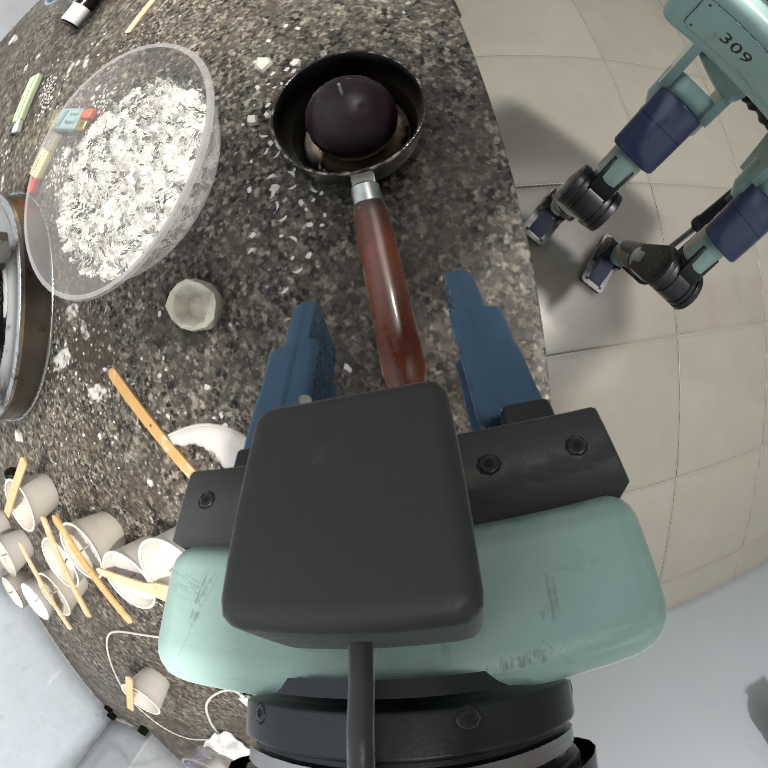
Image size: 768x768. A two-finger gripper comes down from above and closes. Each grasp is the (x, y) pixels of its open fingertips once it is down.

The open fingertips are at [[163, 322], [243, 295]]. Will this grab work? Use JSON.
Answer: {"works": true}

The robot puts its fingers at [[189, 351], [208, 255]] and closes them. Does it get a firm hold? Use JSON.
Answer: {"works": true}

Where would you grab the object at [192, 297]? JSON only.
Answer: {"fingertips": [[197, 346], [203, 263]]}

